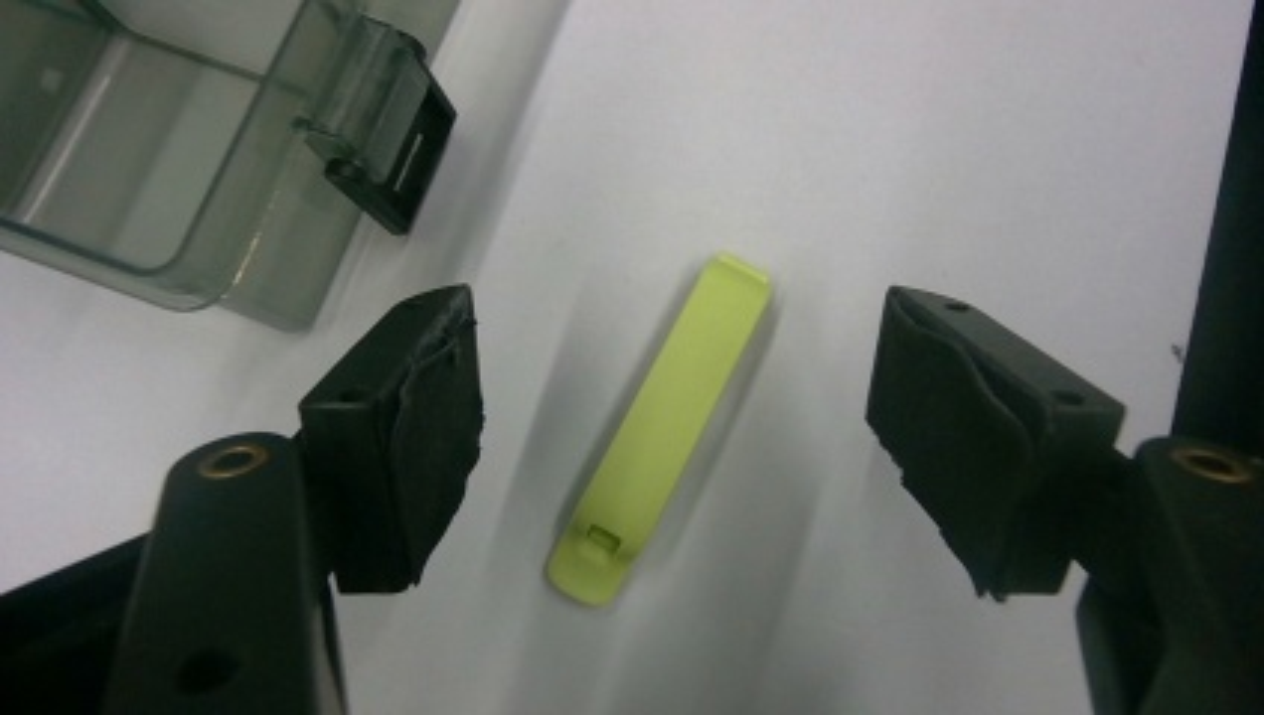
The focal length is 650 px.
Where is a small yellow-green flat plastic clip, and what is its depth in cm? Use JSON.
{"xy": [666, 427], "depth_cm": 11.5}
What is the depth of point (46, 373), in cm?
12.1
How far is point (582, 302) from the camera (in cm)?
12.4
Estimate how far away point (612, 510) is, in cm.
11.2
